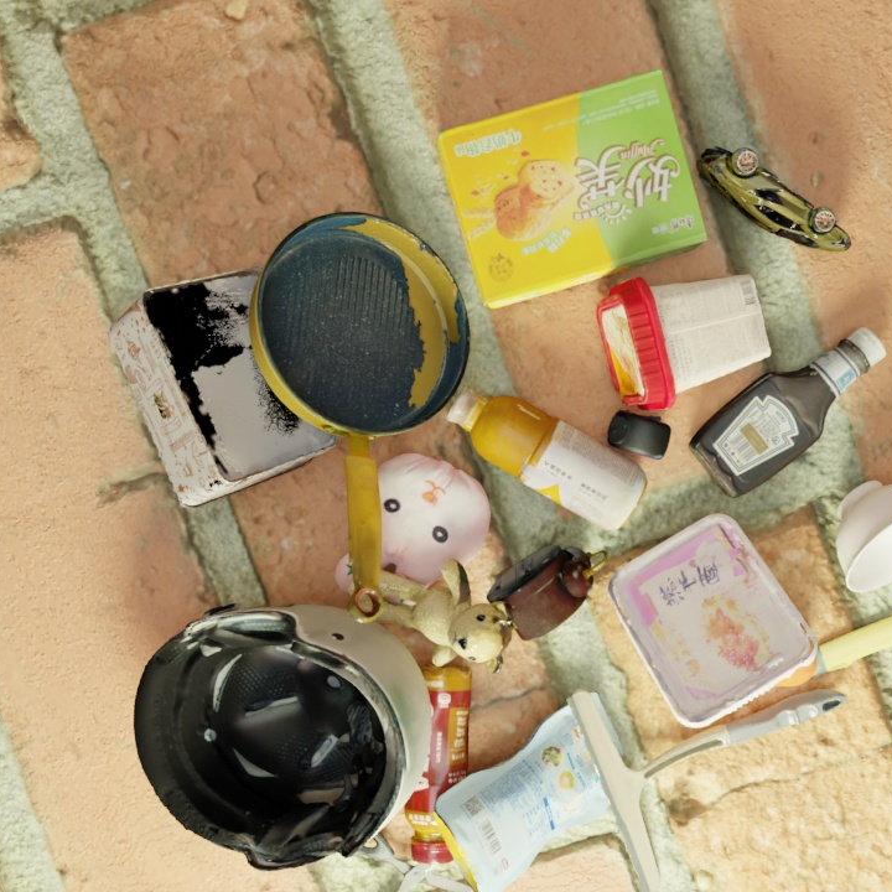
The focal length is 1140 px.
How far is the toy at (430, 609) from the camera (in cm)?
100.6
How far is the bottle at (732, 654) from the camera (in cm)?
105.8
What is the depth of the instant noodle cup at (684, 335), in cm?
101.4
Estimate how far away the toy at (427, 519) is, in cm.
104.9
